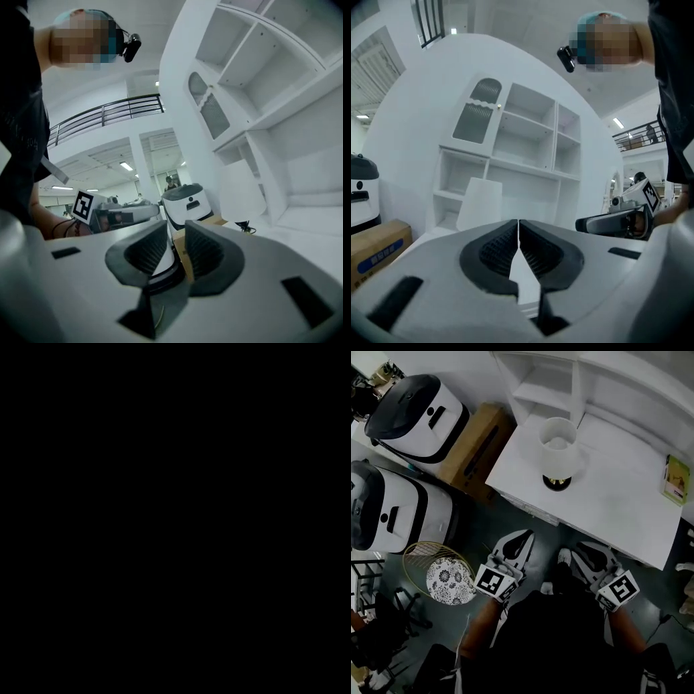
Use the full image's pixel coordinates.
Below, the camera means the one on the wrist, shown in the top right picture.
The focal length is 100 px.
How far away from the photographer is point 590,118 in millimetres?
1303

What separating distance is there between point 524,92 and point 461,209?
3.018 ft

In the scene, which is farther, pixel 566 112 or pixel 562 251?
pixel 566 112

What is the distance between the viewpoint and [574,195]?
76.4 centimetres

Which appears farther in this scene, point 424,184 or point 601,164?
point 601,164

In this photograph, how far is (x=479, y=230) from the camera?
0.249ft

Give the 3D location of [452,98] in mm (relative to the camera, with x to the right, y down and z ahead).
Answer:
(-638, -668, 681)

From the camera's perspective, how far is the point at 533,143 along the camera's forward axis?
2.983 ft

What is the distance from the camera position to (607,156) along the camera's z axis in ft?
4.47

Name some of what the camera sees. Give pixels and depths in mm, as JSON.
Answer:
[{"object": "lamp", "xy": [478, 204], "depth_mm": 266}]

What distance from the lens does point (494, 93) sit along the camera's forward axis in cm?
56.2

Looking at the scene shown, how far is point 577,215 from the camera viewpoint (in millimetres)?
707

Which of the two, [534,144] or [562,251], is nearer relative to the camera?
[562,251]

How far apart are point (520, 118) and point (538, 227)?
0.68 meters

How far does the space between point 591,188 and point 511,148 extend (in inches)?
42.47

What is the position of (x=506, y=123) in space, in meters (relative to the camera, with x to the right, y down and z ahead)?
(-0.116, -0.360, 0.709)

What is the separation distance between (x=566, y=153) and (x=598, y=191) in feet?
2.62

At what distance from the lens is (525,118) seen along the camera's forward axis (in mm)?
633
